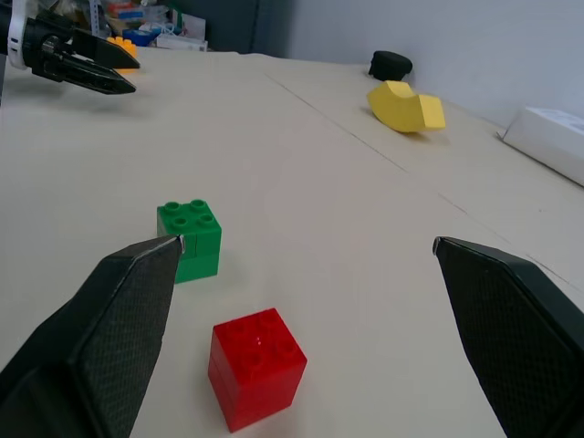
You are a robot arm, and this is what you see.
Determine whether the surface at [511, 305] is positioned at a distance of less than 13 centimetres from the camera.
Answer:
yes
What's the distance from my viewpoint to the surface at [550, 148], in centimetres? No need to be exact.
Answer:
55 centimetres
Hey, which is nearer the camera, the surface at [195, 385] or the surface at [84, 71]?
Answer:
the surface at [195, 385]
